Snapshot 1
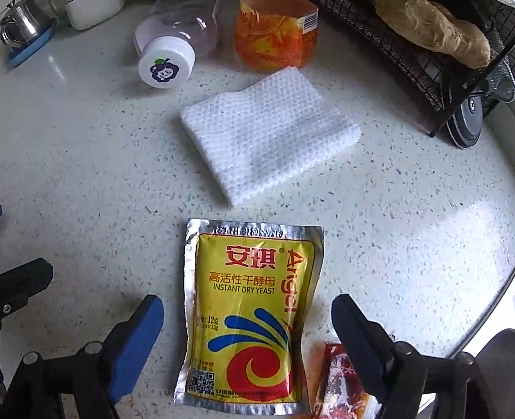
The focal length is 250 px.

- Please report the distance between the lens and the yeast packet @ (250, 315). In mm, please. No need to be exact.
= 104
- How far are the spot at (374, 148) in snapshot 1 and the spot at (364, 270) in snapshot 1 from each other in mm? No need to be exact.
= 83
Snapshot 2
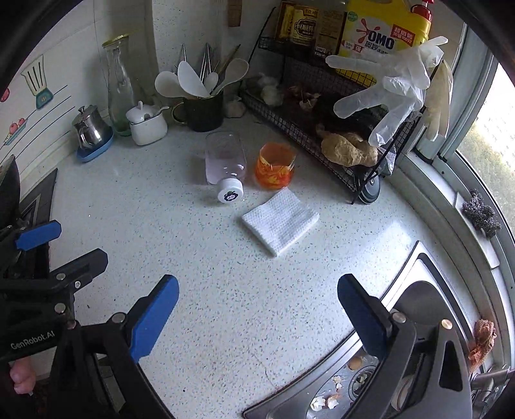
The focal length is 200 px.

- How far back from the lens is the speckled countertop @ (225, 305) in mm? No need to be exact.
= 221
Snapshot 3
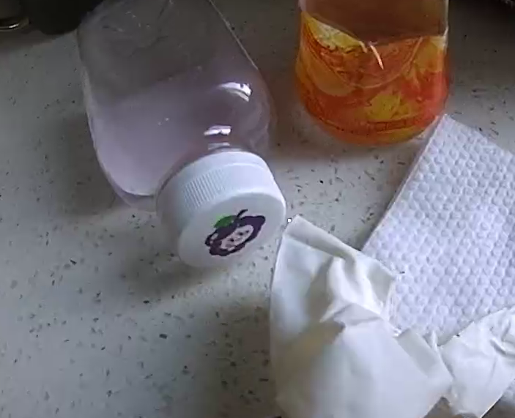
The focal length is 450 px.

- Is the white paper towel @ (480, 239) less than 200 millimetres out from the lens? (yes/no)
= Yes.
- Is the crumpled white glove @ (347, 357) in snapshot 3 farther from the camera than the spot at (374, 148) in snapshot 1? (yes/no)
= No.
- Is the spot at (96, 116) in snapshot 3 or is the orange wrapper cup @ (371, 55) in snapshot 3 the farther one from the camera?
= spot at (96, 116) in snapshot 3
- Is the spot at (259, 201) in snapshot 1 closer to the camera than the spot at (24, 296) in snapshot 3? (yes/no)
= Yes.
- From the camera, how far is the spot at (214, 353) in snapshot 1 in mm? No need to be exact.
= 97
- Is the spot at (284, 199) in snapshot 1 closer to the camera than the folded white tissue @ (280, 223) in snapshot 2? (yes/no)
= Yes.
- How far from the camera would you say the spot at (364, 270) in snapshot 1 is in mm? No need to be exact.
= 121
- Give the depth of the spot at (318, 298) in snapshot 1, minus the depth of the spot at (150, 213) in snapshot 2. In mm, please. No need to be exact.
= -164
